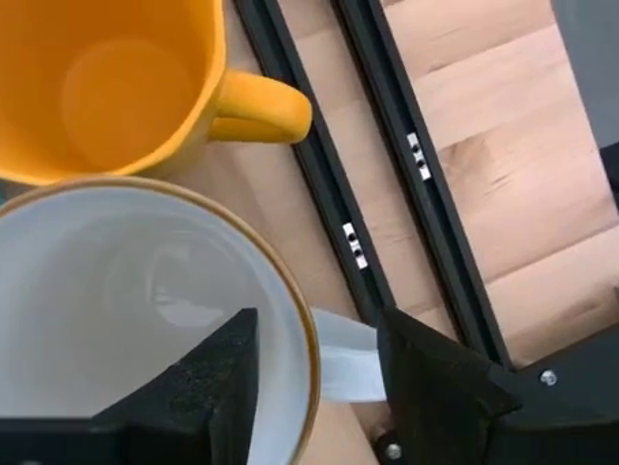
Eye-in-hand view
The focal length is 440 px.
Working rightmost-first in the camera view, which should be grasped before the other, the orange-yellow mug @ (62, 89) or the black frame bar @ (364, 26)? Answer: the black frame bar
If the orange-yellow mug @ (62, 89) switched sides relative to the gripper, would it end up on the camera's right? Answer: yes
